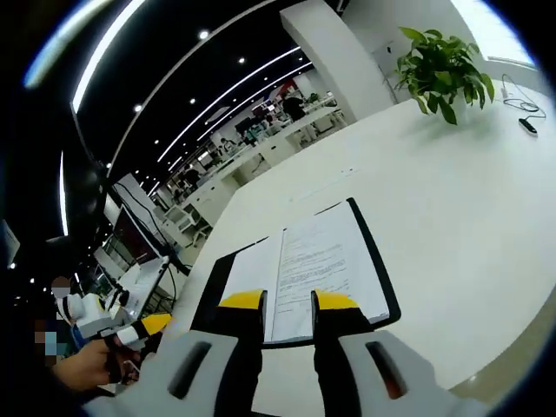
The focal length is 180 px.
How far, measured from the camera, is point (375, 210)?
35.6 cm

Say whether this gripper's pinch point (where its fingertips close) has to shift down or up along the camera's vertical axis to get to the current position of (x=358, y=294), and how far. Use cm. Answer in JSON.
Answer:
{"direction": "down", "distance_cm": 5.6}

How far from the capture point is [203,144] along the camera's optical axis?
18.206 ft

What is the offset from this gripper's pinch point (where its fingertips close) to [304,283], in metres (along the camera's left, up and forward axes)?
(-0.030, -0.064, 0.185)

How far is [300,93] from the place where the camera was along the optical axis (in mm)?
5671

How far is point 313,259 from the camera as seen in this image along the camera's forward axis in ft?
1.139

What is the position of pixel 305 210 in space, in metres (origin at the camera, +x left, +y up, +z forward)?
(-0.058, 0.008, 0.524)

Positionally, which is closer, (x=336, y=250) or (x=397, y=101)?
(x=336, y=250)

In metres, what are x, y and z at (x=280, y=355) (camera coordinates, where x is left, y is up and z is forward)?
(0.008, -0.223, 0.224)

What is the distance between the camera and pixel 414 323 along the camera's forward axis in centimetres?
15.6

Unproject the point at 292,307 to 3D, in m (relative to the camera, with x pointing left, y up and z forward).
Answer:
(-0.012, -0.159, 0.283)

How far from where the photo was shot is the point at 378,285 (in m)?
0.224

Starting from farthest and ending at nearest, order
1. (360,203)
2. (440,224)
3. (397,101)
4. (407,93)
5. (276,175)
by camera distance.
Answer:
(397,101)
(407,93)
(276,175)
(360,203)
(440,224)

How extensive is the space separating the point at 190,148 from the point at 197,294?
634.8 centimetres

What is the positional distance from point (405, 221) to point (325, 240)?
0.546 ft

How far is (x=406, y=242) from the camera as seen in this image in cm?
25.6

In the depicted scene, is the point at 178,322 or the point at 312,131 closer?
the point at 178,322

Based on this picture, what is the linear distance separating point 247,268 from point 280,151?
212.6 centimetres

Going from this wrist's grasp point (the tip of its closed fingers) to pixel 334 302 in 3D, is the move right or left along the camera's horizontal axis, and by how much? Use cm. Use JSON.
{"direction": "right", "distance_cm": 2.1}

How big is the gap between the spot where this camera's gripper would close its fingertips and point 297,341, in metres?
0.173

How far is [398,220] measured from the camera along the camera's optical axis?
30.0cm

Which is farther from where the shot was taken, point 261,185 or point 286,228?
point 261,185

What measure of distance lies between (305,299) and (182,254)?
3619 millimetres

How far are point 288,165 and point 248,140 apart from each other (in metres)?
4.955

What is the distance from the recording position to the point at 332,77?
79.70 inches

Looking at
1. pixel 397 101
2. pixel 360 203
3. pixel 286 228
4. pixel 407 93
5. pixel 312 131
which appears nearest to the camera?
pixel 360 203

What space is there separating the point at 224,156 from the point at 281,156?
157.67 inches
